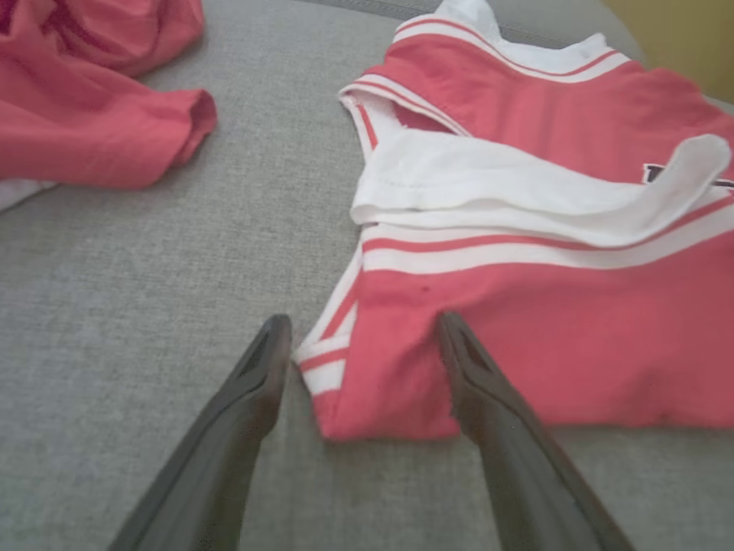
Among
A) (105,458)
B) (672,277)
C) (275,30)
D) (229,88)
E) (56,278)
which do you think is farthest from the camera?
(275,30)

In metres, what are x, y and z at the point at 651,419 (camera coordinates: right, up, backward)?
(0.087, -0.044, -0.110)

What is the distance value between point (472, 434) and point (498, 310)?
1.72 inches

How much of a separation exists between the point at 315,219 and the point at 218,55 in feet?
0.404

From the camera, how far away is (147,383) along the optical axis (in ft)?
0.311

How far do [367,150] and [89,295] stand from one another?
0.114 meters

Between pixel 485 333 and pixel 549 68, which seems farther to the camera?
pixel 549 68

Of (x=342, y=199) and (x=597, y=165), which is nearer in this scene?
(x=342, y=199)

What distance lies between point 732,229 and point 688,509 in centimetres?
10.6

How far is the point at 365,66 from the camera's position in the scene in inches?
8.29

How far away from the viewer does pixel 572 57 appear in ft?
0.818

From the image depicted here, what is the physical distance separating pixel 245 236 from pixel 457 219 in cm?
7.3

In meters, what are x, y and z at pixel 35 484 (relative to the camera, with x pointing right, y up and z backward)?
(-0.076, -0.048, -0.079)

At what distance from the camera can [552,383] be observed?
107 mm

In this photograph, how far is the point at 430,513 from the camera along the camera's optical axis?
3.57 inches

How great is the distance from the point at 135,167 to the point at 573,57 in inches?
10.64

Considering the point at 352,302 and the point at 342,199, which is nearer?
the point at 352,302

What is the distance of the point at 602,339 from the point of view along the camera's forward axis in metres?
0.115

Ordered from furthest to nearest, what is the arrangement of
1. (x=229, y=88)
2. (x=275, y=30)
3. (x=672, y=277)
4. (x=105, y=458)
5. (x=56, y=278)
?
(x=275, y=30)
(x=229, y=88)
(x=672, y=277)
(x=56, y=278)
(x=105, y=458)

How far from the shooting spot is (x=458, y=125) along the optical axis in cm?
17.7

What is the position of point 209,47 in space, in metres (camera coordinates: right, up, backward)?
(-0.082, 0.119, -0.196)

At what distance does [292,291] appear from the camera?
0.116m

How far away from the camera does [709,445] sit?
114 millimetres
